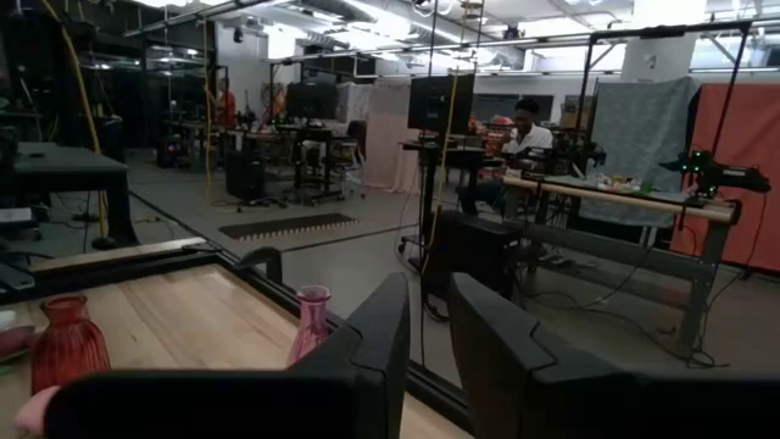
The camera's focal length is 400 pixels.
To center the red vase at column 62, row 342 on the tool axis, the gripper moves thirty-four centimetres left and nineteen centimetres down.
To touch the pink vase at column 310, row 323, the robot must shift its gripper nine centimetres left, seventeen centimetres down and twenty-three centimetres forward.
Along the tool axis, the red vase at column 62, row 342 sits beyond the tool tip by twenty-two centimetres.
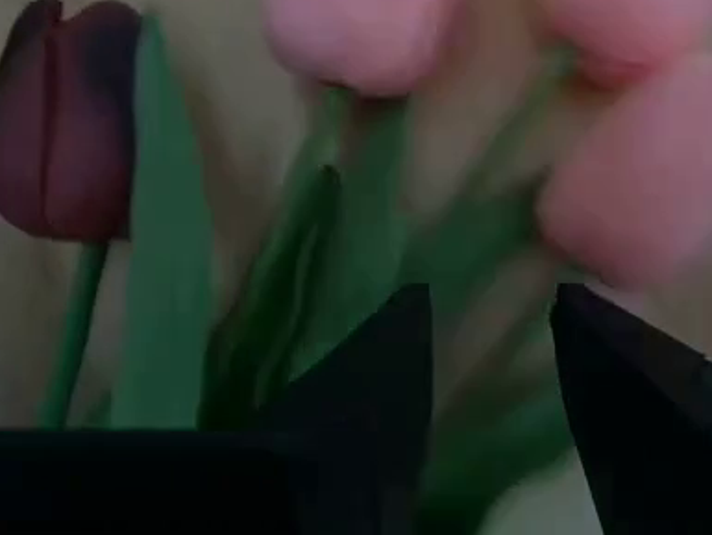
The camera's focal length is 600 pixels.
To touch the green stems at column 474, row 247, the robot must shift its gripper zero centimetres left, zero centimetres up and two centimetres forward.
